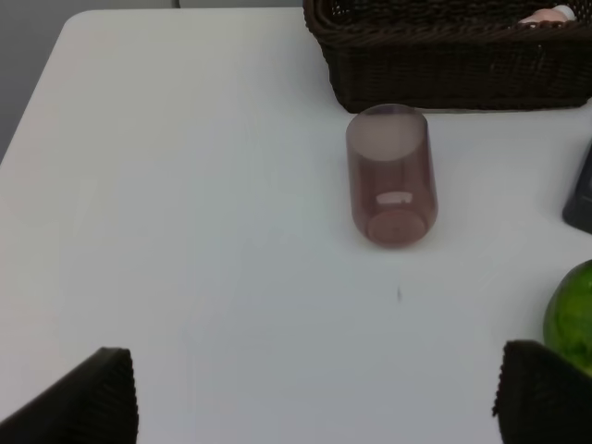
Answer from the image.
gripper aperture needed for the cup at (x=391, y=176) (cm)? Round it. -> 6 centimetres.
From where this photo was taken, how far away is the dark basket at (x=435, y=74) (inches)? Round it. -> 18 inches.
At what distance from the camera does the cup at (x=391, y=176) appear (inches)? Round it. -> 16 inches.
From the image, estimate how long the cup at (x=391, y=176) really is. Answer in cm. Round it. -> 11 centimetres.
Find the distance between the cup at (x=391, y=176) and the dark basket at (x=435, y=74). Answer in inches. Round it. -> 5 inches.
